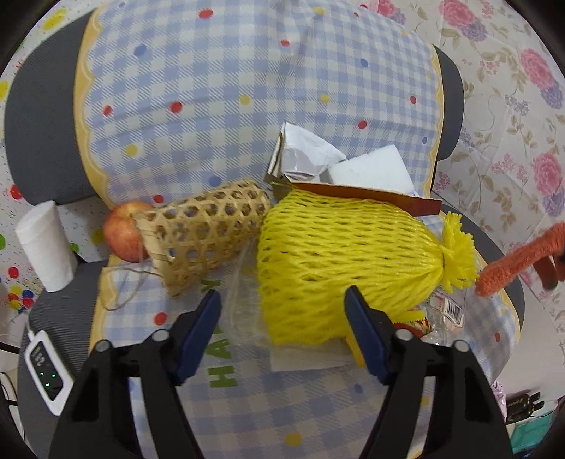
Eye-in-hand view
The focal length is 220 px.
Query: What's the depth of the apple in this frame? No need to be exact.
Result: 20 centimetres.
Query: Give the depth of the spot at (310, 88) relative to the camera. No need to be exact.
Result: 22 centimetres.
Query: If I'm looking through this camera, how far away is the spot at (182, 229)? No need to be exact.
Result: 16 centimetres.
